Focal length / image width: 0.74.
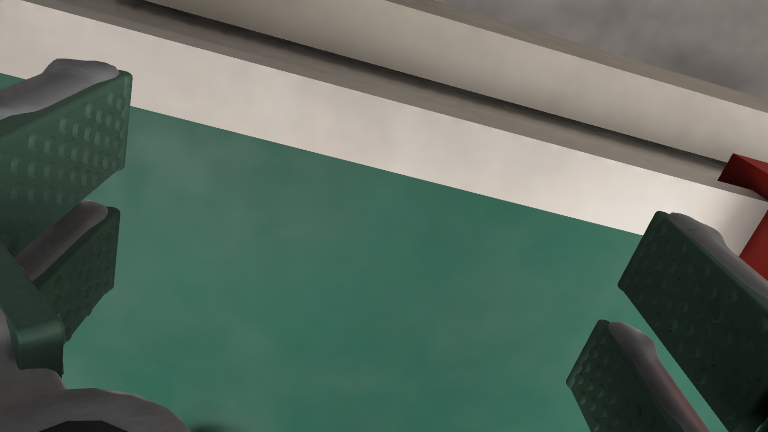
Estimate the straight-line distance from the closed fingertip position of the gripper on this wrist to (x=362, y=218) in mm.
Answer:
129

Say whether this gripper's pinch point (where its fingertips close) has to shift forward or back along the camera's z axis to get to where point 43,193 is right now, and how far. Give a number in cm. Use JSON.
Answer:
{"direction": "back", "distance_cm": 4.1}

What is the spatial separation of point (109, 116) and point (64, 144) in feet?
0.054

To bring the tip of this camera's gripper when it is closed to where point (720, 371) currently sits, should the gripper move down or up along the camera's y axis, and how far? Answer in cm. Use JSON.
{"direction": "down", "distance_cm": 2.0}

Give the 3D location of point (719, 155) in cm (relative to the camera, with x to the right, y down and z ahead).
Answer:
(42.0, -7.6, 72.0)

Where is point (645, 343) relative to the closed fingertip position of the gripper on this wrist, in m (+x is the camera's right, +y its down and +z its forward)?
(0.061, 0.022, 0.003)

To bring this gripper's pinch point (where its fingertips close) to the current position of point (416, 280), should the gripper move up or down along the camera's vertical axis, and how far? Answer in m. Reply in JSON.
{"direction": "down", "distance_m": 0.023}

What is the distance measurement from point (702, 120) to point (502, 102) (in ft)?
0.792

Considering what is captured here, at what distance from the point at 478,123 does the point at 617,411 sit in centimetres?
14.2

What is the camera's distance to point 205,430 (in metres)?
0.311

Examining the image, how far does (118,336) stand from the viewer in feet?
0.928

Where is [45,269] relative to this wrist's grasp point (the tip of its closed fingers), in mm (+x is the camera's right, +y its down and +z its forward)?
(-57, 2, -30)

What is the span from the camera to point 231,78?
0.752 feet

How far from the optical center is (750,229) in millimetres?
265

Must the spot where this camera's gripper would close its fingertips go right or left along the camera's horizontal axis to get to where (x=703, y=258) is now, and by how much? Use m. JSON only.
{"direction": "right", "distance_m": 0.062}

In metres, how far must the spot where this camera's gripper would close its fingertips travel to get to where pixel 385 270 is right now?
0.142

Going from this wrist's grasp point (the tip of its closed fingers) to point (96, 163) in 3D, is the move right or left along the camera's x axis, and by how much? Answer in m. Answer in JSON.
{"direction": "left", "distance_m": 0.051}

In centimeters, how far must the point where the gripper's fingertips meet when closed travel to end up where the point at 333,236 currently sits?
13.4

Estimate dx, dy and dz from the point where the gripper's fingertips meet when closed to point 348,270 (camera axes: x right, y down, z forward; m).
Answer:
(-0.016, 0.018, 0.140)

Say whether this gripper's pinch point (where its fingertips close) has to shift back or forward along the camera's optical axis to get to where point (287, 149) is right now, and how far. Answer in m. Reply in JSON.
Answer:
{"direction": "forward", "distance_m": 0.114}
